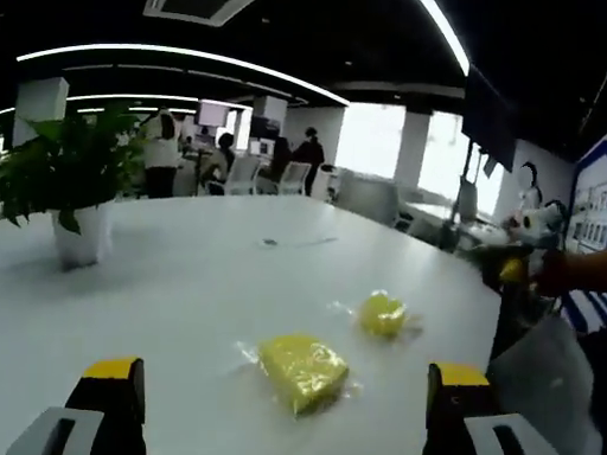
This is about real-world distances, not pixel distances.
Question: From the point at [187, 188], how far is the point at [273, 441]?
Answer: 3232 mm.

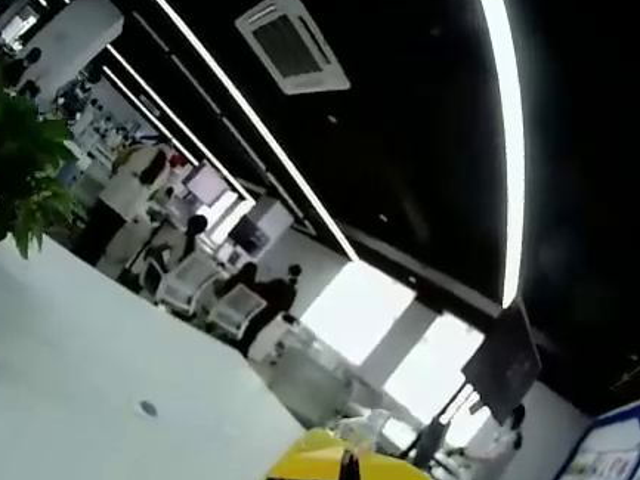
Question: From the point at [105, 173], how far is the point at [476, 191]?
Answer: 3339 mm.

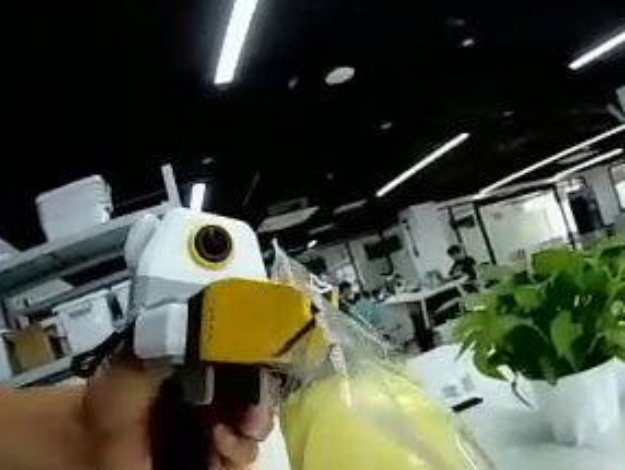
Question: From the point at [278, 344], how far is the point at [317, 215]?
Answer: 5850 mm.

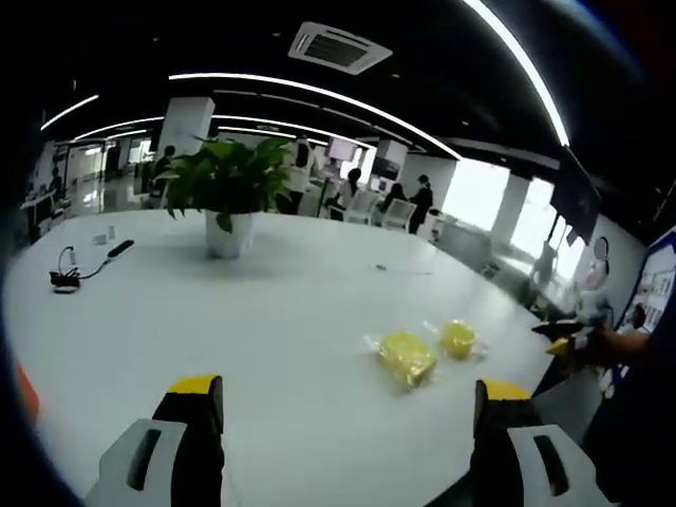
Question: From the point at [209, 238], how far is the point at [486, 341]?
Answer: 765 mm.

